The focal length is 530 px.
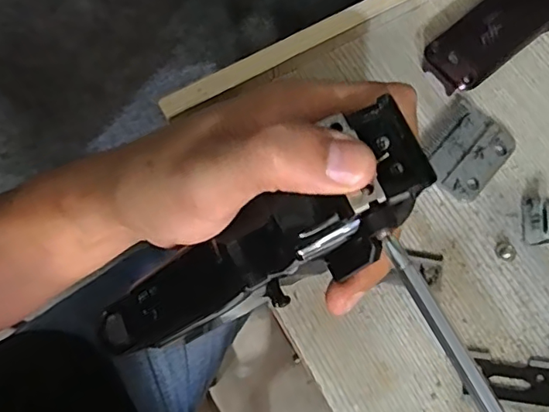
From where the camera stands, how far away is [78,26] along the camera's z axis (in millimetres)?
501

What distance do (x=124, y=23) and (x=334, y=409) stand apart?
0.429 meters

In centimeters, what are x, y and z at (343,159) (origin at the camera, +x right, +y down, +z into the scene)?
(2.2, -1.5, 16.9)

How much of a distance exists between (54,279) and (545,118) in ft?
0.933

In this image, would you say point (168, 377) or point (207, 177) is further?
point (168, 377)

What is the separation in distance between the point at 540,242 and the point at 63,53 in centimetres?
45.6

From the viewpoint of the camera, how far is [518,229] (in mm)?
253

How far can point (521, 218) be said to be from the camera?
0.255m

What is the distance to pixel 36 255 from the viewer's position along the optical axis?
0.961ft

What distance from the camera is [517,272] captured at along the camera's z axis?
24.7 cm

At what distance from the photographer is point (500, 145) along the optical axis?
265 millimetres

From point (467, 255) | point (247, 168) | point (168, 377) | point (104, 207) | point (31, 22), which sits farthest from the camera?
point (168, 377)

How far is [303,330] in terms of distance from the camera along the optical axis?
0.818 ft

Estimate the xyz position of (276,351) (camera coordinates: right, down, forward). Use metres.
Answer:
(0.005, 0.293, 1.100)

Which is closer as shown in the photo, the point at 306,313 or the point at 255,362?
the point at 306,313

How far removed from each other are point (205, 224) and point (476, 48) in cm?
17.5

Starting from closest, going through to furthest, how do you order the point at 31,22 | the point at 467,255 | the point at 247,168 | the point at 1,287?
1. the point at 247,168
2. the point at 467,255
3. the point at 1,287
4. the point at 31,22

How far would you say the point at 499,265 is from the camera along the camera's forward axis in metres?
0.249

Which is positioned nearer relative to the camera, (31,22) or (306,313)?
(306,313)

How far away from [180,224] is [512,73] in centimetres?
19.8

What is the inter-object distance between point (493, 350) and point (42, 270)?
237 mm

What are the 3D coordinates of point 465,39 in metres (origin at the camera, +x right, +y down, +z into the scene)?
(0.101, -0.088, 0.273)

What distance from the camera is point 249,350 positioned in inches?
43.28
